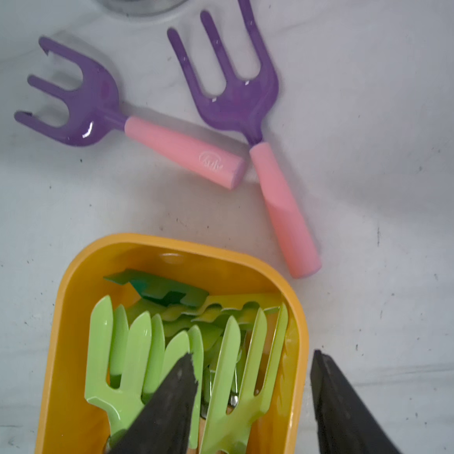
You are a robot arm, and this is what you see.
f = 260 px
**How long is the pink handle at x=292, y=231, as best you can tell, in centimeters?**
10.2

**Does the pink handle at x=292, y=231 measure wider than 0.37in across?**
Yes.

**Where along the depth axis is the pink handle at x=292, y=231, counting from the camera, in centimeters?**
19.7

